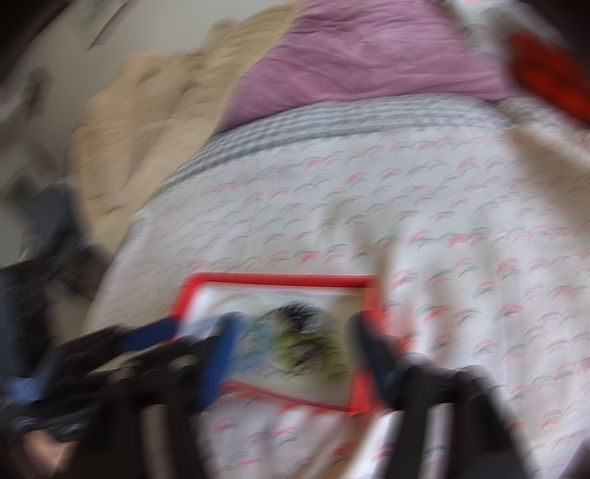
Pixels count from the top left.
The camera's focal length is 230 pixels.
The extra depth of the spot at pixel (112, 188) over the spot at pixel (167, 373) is 48 centimetres.
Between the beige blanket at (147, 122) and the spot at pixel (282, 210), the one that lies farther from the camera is the beige blanket at (147, 122).
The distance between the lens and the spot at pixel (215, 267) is 29 centimetres.
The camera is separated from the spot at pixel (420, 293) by 18 centimetres.
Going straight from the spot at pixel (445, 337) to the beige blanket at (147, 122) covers 95 centimetres.
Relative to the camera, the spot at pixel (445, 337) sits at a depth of 15 centimetres.
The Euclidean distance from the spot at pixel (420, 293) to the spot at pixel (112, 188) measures 85 centimetres.
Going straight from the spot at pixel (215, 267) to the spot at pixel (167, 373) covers 24 centimetres.
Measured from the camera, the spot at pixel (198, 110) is 48 centimetres away.
